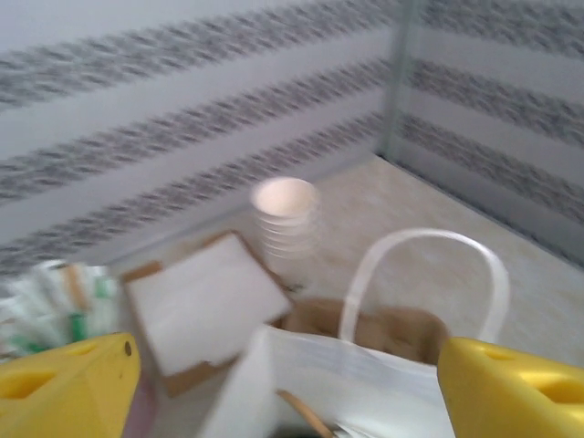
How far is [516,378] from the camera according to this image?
0.225 ft

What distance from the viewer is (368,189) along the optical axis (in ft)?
2.738

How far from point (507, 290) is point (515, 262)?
3.06 inches

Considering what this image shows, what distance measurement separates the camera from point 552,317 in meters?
0.557

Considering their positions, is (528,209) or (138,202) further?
(528,209)

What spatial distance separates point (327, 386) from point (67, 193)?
0.530 m

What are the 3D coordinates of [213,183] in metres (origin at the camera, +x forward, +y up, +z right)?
(0.746, 0.079, -0.151)

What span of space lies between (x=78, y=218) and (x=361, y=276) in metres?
0.507

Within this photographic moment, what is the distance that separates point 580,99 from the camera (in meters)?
0.589

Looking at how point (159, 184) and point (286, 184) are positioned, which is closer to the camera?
point (286, 184)

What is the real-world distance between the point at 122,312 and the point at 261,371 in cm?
40.4

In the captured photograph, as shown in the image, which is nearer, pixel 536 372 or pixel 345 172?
pixel 536 372

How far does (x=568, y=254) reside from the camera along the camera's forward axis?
69.9 centimetres

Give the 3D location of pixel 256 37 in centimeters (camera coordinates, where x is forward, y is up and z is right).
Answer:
(63.6, 32.8, -5.2)

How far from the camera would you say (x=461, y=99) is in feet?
2.506

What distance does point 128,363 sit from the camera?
90mm

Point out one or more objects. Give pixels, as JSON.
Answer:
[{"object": "bag handle", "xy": [431, 234]}]

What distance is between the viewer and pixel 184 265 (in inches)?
24.08
